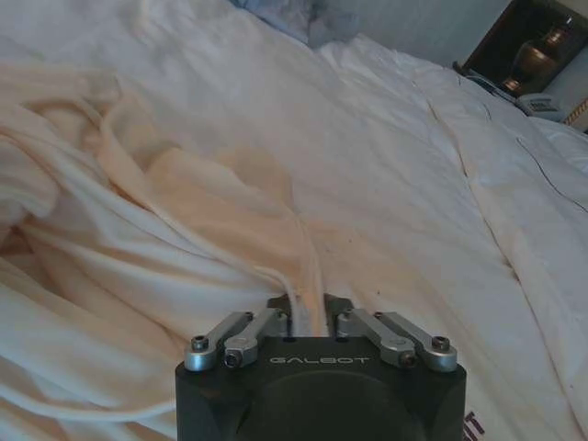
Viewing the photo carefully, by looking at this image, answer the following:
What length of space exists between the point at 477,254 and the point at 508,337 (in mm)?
126

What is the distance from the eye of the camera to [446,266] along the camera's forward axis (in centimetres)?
42.3

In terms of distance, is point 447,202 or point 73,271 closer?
point 73,271

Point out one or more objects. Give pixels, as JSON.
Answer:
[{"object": "clothes", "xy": [185, 211]}]

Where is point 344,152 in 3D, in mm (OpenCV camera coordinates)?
(80, -102, 518)

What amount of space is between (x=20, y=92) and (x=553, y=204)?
722 millimetres

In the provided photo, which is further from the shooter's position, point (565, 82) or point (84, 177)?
point (565, 82)

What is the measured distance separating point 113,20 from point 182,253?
42.6 cm

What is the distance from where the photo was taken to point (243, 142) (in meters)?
0.432

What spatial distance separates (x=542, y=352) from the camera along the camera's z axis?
38.0cm

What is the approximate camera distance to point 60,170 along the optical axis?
0.671 feet

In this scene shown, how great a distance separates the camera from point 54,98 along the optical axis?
270 mm

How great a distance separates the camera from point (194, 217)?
9.64 inches

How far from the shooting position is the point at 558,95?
79.32 inches

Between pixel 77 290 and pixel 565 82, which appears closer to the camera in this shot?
pixel 77 290

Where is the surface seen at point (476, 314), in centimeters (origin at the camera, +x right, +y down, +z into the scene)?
(20.1, 9.9, 38.5)

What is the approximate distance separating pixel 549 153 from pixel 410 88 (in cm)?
41.8

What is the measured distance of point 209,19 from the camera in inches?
25.79
